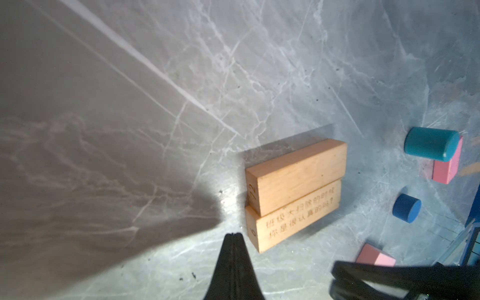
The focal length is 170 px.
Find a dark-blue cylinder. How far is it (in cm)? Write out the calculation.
Position in the image: (406, 207)
Endpoints: (401, 219), (412, 196)
Size in the image = sqrt((412 - 401)**2 + (219 - 196)**2) = 25 px
Physical size ~ 2.9 cm
Distance from the camera = focal length * physical size / size in the image = 170 * 2.9 / 25 = 19.7 cm
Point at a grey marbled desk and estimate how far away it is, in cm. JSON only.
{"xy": [130, 104], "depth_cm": 7.2}
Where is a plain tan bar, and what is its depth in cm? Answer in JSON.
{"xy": [299, 176], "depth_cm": 10.6}
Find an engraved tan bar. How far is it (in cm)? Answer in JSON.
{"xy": [299, 220], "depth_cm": 11.5}
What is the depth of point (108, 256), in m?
0.082
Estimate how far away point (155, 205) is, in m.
0.086
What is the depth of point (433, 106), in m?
0.198
